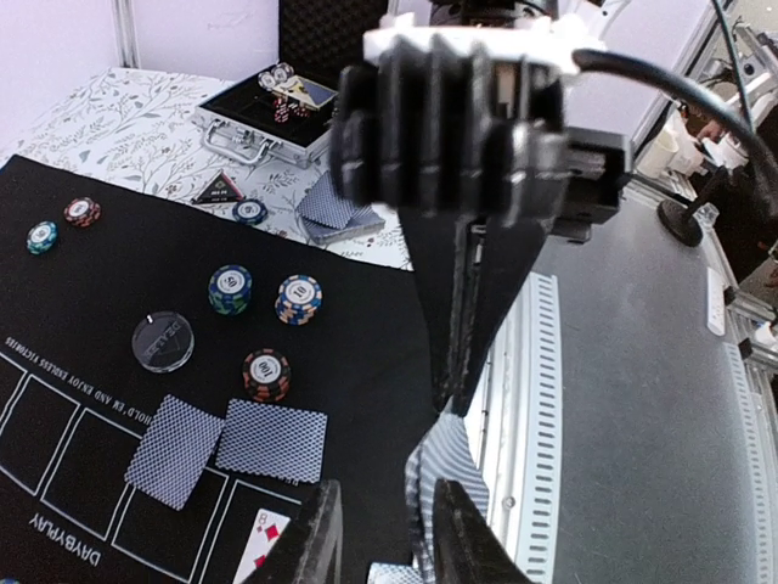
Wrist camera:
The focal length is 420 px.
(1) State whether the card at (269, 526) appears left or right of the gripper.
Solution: left
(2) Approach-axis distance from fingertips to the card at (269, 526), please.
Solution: approx. 10.3 cm
